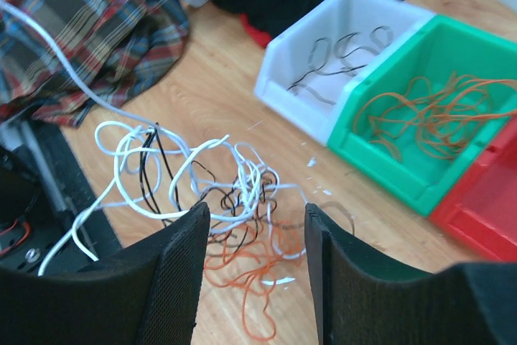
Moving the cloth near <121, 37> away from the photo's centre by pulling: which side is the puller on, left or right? Left
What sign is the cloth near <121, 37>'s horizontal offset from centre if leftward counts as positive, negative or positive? Positive
